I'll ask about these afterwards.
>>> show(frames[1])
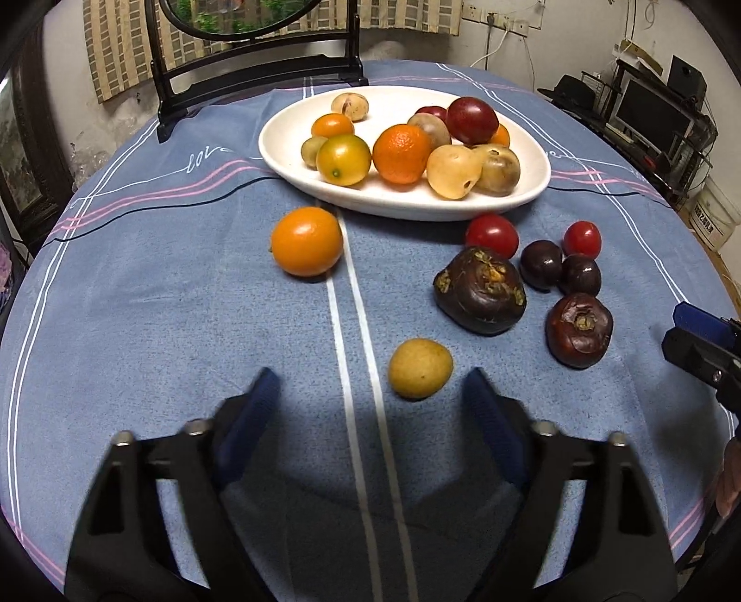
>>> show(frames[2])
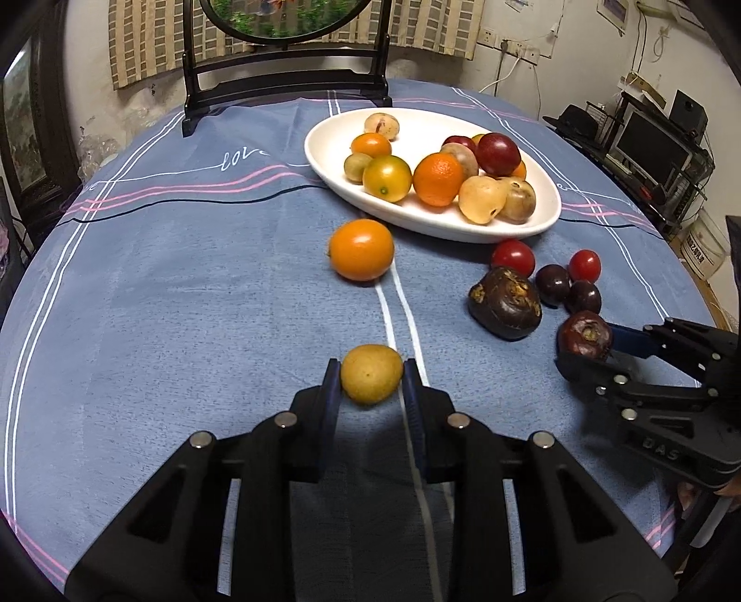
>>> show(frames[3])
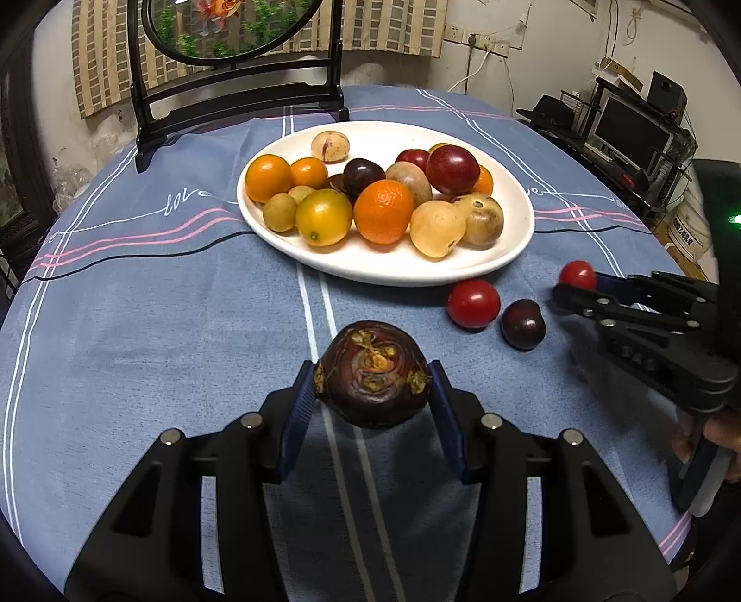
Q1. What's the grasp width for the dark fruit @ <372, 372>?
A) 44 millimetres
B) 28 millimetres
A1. A

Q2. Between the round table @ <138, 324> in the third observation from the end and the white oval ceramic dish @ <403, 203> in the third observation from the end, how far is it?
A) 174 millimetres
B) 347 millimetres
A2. A

